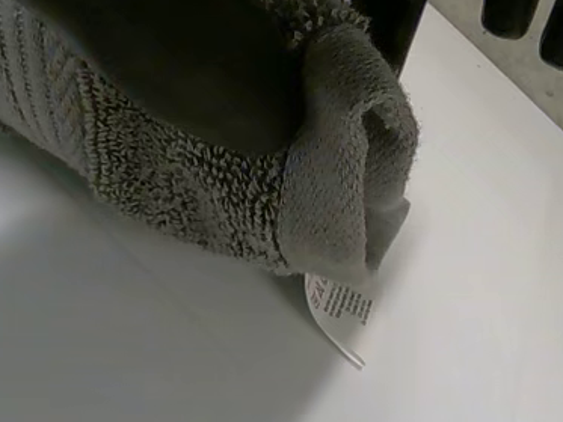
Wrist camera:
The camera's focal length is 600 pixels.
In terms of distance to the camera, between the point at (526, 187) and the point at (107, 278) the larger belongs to the point at (526, 187).
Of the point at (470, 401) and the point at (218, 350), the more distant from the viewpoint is the point at (470, 401).
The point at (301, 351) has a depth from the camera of 189 millimetres.
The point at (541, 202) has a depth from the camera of 420 millimetres.
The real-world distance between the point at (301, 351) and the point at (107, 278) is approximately 64 millimetres.
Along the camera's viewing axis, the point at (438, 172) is 349 millimetres out.
